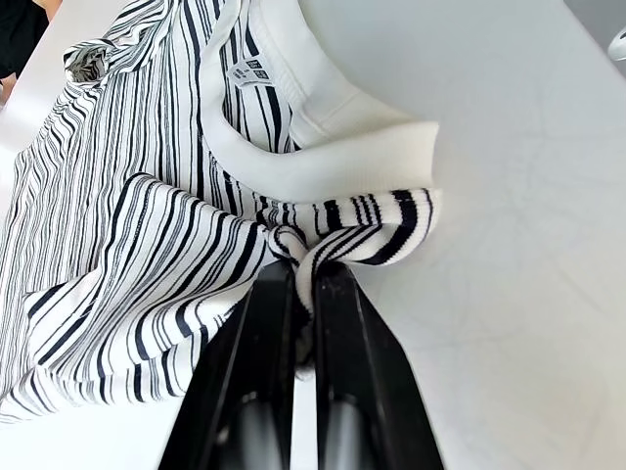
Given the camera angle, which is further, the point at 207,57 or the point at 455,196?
the point at 207,57

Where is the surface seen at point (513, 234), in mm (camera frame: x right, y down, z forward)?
(59, -5, 88)

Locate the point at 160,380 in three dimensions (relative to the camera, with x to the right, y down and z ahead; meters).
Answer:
(-0.060, 0.051, 0.116)

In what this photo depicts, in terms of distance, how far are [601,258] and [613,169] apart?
0.083ft

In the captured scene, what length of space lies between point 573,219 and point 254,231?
10.2 cm

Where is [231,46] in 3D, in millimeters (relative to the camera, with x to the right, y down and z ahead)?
(-45, -112, 163)

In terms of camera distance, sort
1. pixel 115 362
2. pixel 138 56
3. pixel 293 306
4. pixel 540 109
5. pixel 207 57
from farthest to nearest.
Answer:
1. pixel 138 56
2. pixel 207 57
3. pixel 115 362
4. pixel 540 109
5. pixel 293 306

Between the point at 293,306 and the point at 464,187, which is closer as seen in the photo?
the point at 293,306

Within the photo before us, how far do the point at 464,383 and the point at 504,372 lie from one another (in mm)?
11

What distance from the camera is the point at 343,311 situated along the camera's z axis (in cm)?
6.6

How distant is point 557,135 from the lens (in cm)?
8.9

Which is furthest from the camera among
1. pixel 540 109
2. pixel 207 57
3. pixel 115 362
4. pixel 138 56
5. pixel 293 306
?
pixel 138 56

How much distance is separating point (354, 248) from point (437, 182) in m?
0.034

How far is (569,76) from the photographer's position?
9.1 centimetres

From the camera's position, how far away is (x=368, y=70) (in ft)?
0.410

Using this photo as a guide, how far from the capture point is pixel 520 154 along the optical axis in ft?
0.302

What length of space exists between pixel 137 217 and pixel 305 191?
0.330 ft

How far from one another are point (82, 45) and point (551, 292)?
39.9 cm

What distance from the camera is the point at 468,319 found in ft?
0.288

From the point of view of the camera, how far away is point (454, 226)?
9.4cm

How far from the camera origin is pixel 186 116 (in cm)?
17.5

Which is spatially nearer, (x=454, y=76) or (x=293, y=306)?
(x=293, y=306)

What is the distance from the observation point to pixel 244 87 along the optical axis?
0.501ft
